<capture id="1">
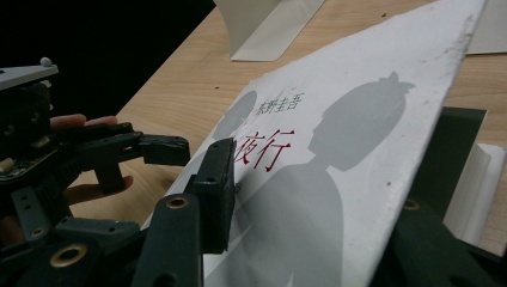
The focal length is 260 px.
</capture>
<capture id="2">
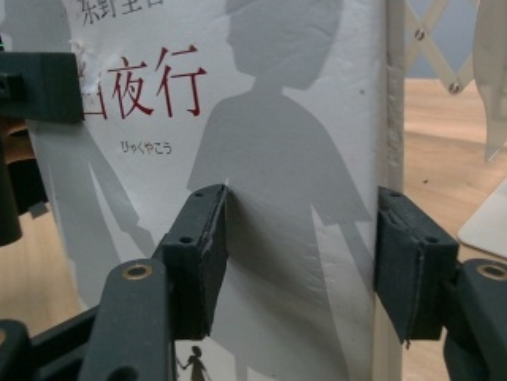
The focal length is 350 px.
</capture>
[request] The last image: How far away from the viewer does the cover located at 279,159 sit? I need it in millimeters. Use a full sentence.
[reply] The cover located at 279,159 is at a depth of 91 millimeters.
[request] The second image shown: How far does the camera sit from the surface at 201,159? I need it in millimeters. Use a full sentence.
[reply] The estimated depth of the surface at 201,159 from the camera is 109 millimeters.
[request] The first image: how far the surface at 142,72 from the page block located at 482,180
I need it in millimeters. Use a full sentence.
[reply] Measured in 3D, the distance from the surface at 142,72 to the page block located at 482,180 is 783 millimeters.
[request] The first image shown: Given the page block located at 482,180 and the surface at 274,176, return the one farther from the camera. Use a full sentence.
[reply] Of the page block located at 482,180 and the surface at 274,176, the more remote from the camera is the page block located at 482,180.
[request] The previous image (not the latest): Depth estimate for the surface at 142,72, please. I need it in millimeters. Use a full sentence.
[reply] The photo places the surface at 142,72 at a depth of 740 millimeters.
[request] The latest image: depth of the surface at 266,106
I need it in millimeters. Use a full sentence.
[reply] The surface at 266,106 is at a depth of 90 millimeters.
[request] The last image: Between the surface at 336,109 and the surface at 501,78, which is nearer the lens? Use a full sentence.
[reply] Checking the surface at 501,78 against the surface at 336,109, the one with less depth is the surface at 336,109.
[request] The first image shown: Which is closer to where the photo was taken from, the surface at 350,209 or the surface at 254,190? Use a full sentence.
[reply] Of the two, the surface at 350,209 and the surface at 254,190, the one nearest the camera is the surface at 350,209.
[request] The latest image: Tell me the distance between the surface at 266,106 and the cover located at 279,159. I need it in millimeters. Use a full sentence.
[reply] The estimated distance from the cover located at 279,159 to the surface at 266,106 is 14 millimeters.
